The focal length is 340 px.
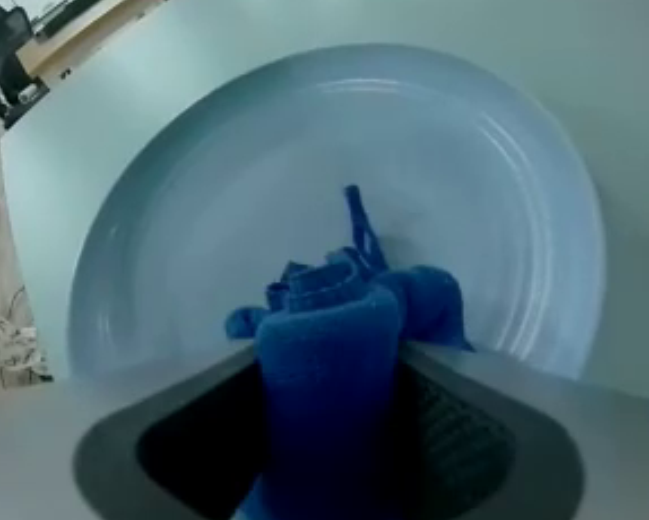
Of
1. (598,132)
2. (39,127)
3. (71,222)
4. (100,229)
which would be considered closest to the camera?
(598,132)

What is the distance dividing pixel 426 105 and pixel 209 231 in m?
0.140

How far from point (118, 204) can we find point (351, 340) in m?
0.180

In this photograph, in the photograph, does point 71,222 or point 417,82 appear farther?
point 71,222

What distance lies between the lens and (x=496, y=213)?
143mm

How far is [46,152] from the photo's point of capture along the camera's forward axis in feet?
1.109

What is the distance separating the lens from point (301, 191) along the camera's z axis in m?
0.183

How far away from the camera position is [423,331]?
11.0cm

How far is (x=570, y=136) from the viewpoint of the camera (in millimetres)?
148

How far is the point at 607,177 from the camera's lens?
13.3cm

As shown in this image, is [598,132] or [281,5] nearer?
[598,132]

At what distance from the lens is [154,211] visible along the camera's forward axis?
0.195 metres

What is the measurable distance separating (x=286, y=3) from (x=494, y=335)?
413 millimetres

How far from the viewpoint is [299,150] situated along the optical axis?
0.191 meters

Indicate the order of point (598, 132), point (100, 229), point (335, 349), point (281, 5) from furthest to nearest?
1. point (281, 5)
2. point (100, 229)
3. point (598, 132)
4. point (335, 349)

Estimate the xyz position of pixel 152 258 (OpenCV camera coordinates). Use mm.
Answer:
(-98, 3, 186)

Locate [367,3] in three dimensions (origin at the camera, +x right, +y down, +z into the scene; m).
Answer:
(0.045, -0.257, 0.276)

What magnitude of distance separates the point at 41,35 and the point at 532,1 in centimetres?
170.4

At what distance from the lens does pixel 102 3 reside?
91.5 cm

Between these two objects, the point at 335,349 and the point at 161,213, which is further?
the point at 161,213

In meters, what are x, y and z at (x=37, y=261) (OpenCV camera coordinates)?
(-0.233, 0.014, 0.235)

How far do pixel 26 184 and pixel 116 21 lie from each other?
902mm

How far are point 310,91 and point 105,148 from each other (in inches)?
9.05
